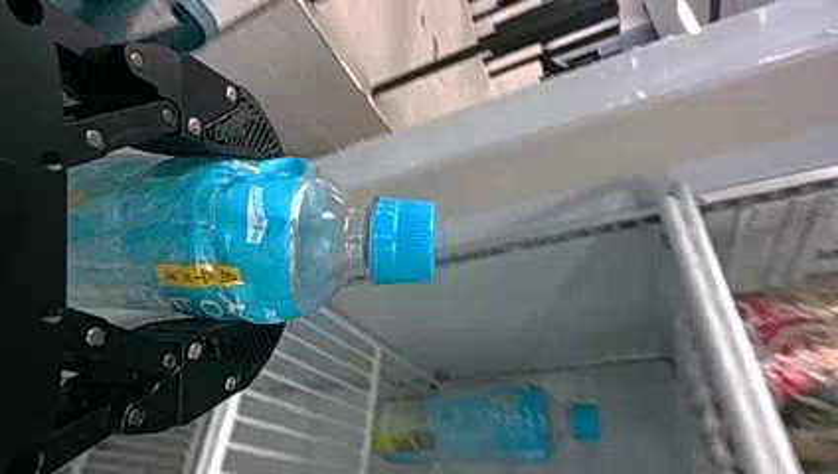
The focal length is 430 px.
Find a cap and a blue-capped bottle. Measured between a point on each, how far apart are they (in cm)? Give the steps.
Cap: at (402, 241), depth ≈ 15.7 cm
Blue-capped bottle: at (216, 239), depth ≈ 13.6 cm
Difference in the image plane ≈ 5.8 cm
Depth difference = 15.7 − 13.6 = 2.1 cm
Distance = √(difference in the image plane² + depth difference²) = √(5.8² + 2.1²) = 6.2 cm
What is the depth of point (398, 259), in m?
0.157
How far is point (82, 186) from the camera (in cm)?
14.9
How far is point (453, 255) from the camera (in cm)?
30.9
